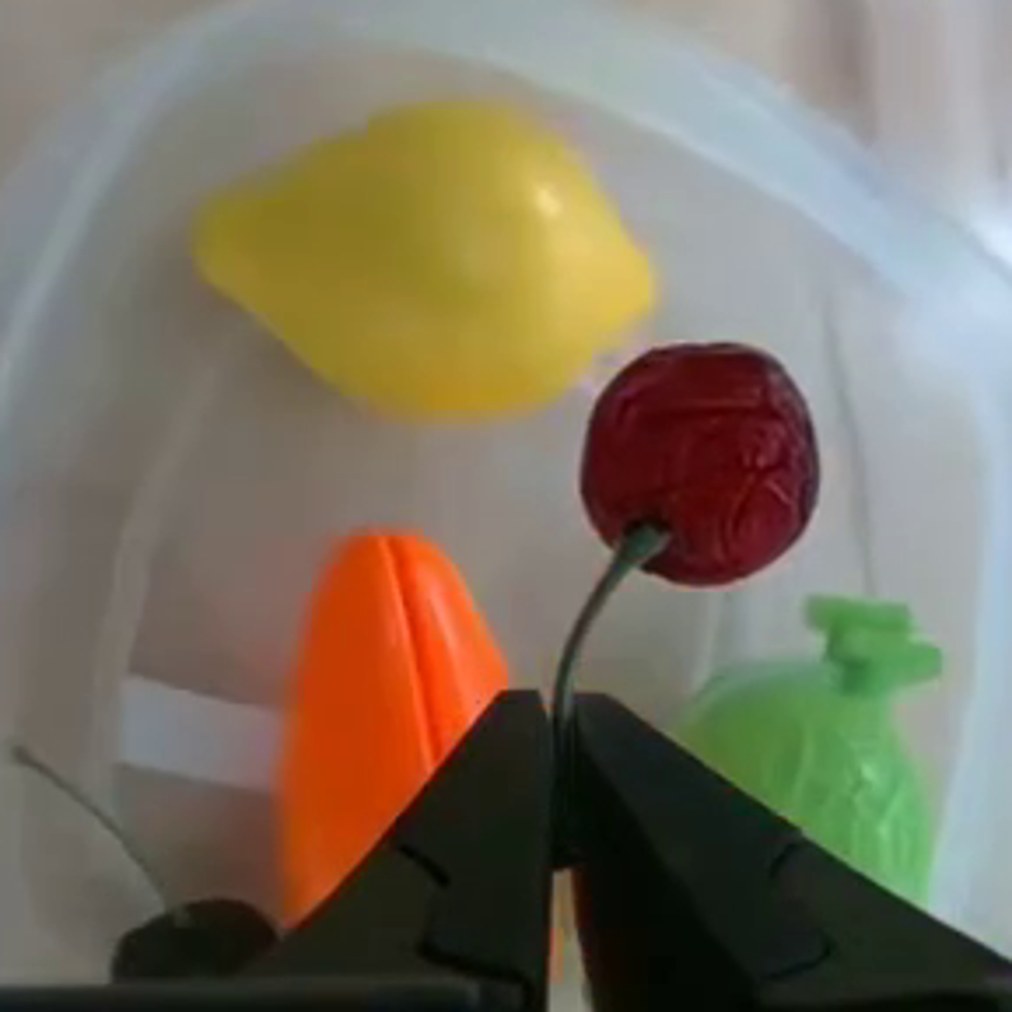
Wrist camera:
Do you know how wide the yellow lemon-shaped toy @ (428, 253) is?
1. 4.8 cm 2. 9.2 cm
1. 4.8 cm
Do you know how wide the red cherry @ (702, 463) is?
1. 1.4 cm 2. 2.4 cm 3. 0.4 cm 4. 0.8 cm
2. 2.4 cm
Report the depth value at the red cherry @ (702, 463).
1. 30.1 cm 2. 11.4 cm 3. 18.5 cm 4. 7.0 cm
2. 11.4 cm
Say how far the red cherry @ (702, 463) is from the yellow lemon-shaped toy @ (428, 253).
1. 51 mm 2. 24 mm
1. 51 mm
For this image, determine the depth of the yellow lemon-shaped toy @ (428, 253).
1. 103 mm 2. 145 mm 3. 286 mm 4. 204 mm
2. 145 mm
